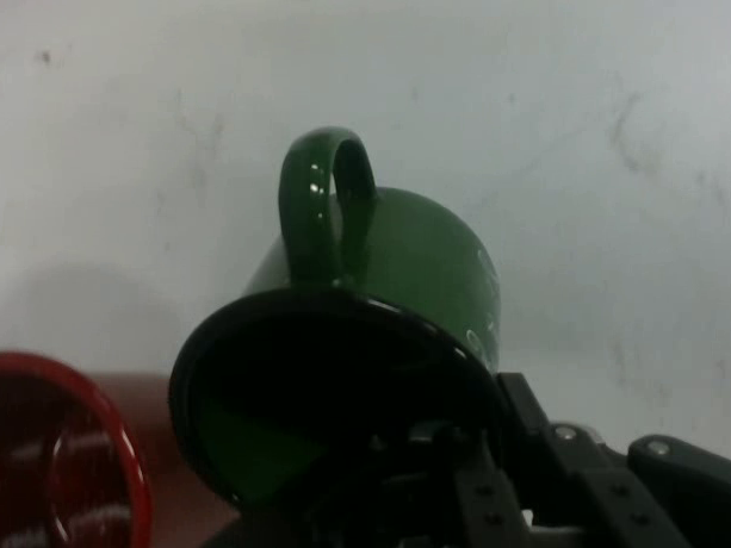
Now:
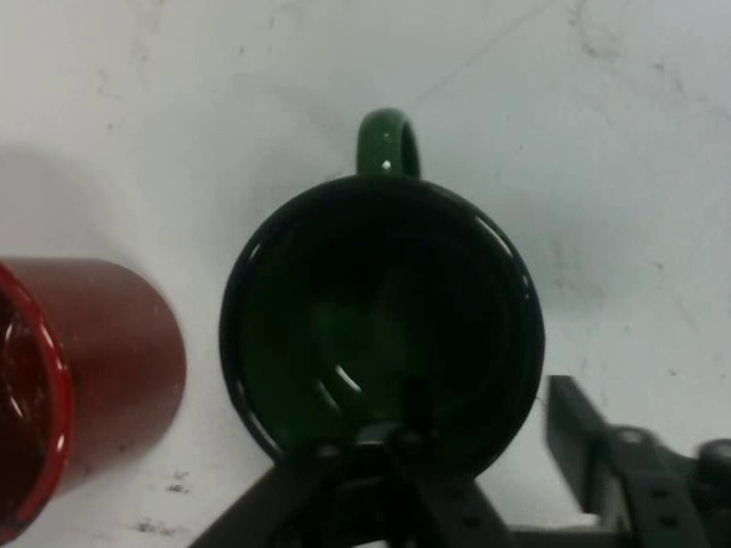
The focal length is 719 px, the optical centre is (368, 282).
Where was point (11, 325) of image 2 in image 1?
[60, 439]
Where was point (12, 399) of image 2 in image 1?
[57, 521]
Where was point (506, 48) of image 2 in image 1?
[550, 164]
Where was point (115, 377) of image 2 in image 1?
[182, 489]
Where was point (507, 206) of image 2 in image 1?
[561, 311]
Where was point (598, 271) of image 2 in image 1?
[657, 373]
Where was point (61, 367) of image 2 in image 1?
[142, 477]
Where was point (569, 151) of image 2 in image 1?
[618, 258]
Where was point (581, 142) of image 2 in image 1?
[629, 248]
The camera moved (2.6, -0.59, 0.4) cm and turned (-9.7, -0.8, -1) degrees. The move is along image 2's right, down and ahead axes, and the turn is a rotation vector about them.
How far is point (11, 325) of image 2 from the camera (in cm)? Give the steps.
In image 1: (60, 439)
Lens distortion: small
Corrected for the turn = (60, 439) rotated by (9.7, 0.8, 1) degrees = (77, 309)
Shift in x = 77 - 11 = 66 px
Pixels from centre = 77 - 368 = -291 px
Depth = (focal length * move right - pixels from centre * move ahead) / shift = (719 * 2.6 - (-291) * 0.4) / 66 = (1869.4 - (-116.4)) / 66 = 1985.8 / 66 = 30.1 cm
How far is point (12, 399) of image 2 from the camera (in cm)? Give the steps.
In image 1: (57, 521)
Lens distortion: small
Corrected for the turn = (57, 521) rotated by (9.7, 0.8, 1) degrees = (78, 386)
Shift in x = 78 - 12 = 66 px
Pixels from centre = 78 - 368 = -290 px
Depth = (focal length * move right - pixels from centre * move ahead) / shift = (719 * 2.6 - (-290) * 0.4) / 66 = (1869.4 - (-116)) / 66 = 1985.4 / 66 = 30.1 cm
